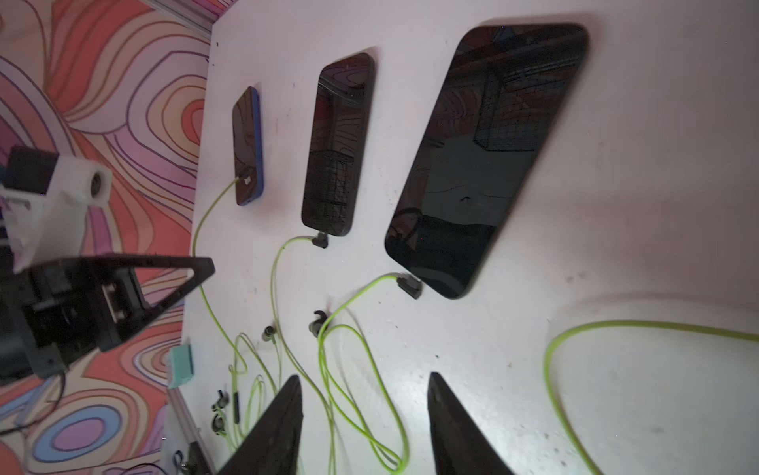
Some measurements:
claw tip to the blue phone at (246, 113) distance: 39.7 cm.
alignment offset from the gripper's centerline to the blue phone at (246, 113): 17.5 cm to the left, then 6.6 cm up.
